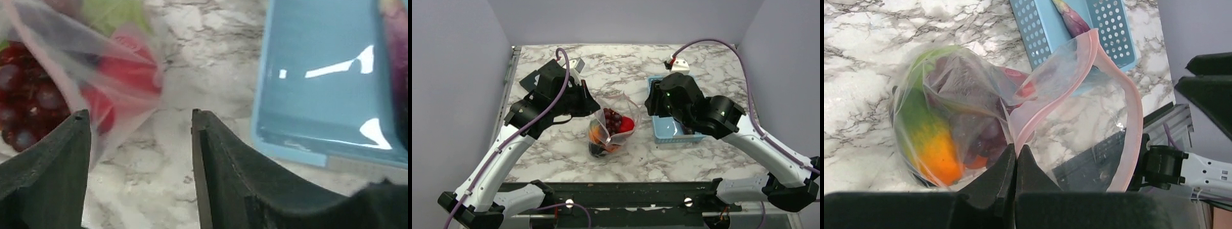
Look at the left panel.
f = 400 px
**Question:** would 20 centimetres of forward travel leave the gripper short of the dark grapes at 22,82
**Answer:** No

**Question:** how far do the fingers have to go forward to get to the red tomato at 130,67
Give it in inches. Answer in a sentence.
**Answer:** The forward offset of the red tomato at 130,67 from the gripper's fingertips along the gripper's pointing direction is 4.9 inches.

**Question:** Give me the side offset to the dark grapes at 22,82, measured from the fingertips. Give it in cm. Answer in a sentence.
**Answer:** In the left-right direction, the dark grapes at 22,82 is displaced from the claw by 9.3 centimetres to the left.

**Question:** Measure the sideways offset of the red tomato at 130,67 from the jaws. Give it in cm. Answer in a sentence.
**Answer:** For the fingers to line up with the red tomato at 130,67, the hand should shift 1.6 centimetres to the left.

